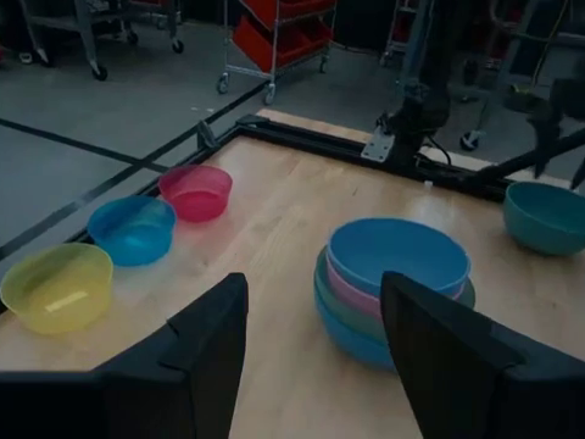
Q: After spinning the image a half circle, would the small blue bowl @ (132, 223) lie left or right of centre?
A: right
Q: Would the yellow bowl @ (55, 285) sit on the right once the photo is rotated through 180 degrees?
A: yes
